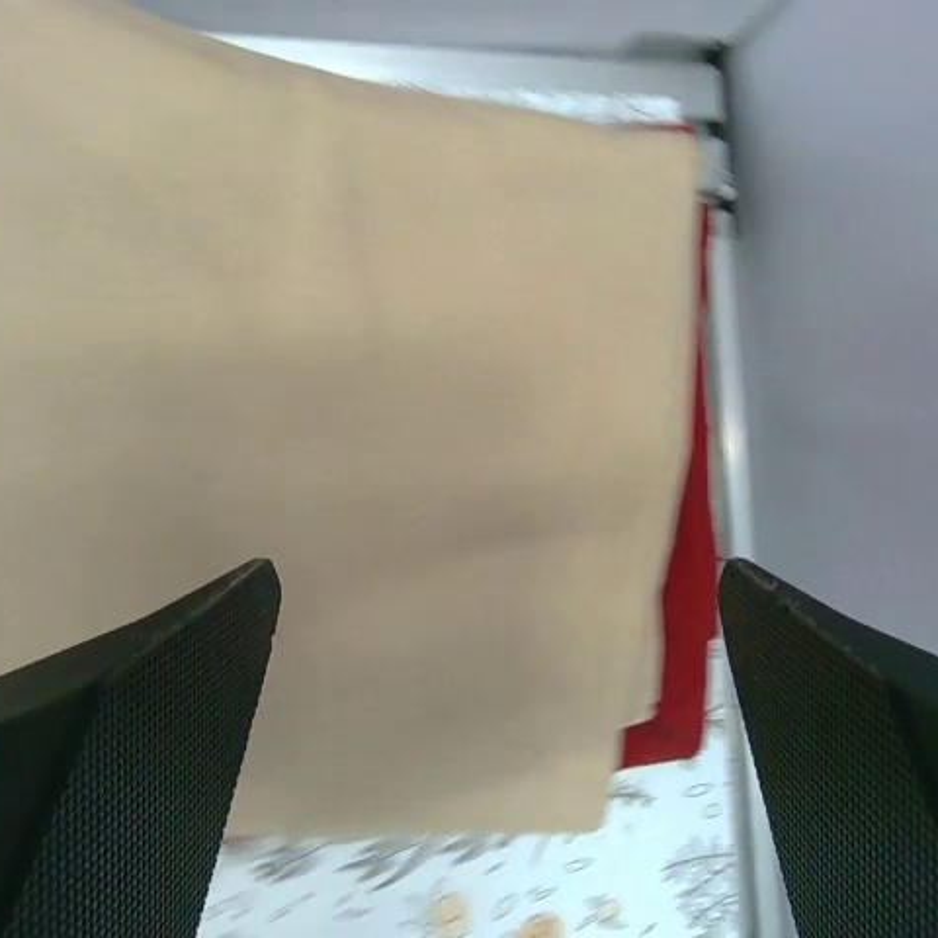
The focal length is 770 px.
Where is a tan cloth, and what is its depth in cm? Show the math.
Pixel: (227, 307)
Edges: (267, 831), (288, 65)
Size in the image = sqrt((288 - 267)**2 + (831 - 65)**2) = 766 px
Real size ~ 22.7 cm
Depth = focal length * real size / size in the image = 770 * 22.7 / 766 = 22.8 cm
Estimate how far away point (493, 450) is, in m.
0.248
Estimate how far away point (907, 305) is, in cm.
25.0
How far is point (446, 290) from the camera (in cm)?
24.4
